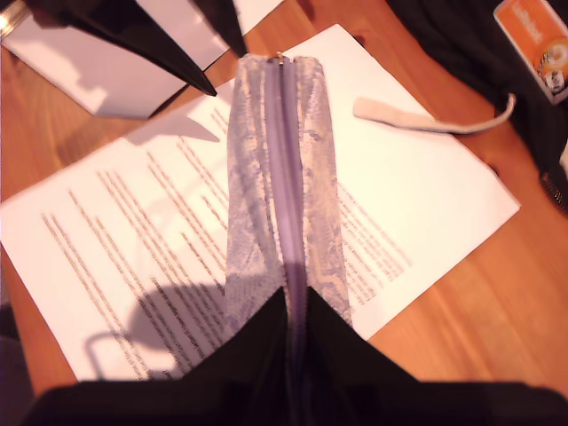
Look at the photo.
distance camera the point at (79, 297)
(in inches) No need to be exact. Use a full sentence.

The camera sees the point at (79, 297) at a depth of 10 inches.

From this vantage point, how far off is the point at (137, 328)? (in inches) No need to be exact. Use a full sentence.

From the lens, the point at (137, 328) is about 10 inches away.

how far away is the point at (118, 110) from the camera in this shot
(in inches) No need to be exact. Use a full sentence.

The image puts the point at (118, 110) at a depth of 12 inches.

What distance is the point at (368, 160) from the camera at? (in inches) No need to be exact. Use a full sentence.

The estimated depth of the point at (368, 160) from the camera is 12 inches.

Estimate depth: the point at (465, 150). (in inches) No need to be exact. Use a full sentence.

The image puts the point at (465, 150) at a depth of 12 inches.

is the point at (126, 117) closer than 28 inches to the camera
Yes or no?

yes

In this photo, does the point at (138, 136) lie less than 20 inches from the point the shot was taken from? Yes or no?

yes

